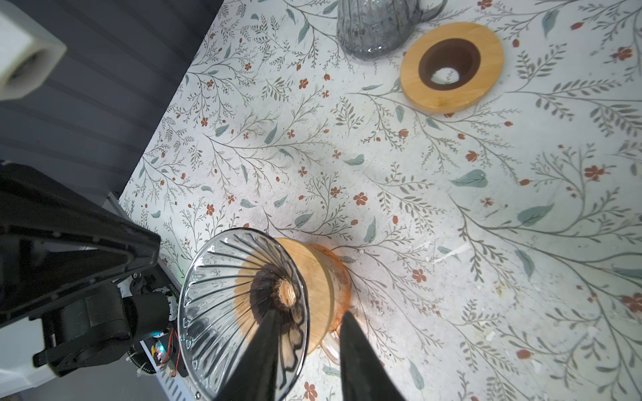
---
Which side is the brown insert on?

Right.

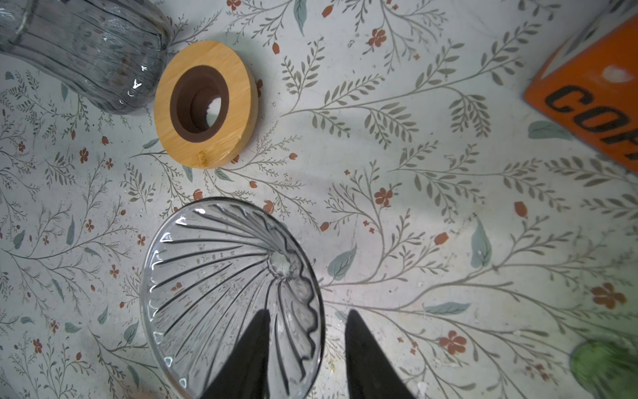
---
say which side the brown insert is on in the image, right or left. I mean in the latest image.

Left.

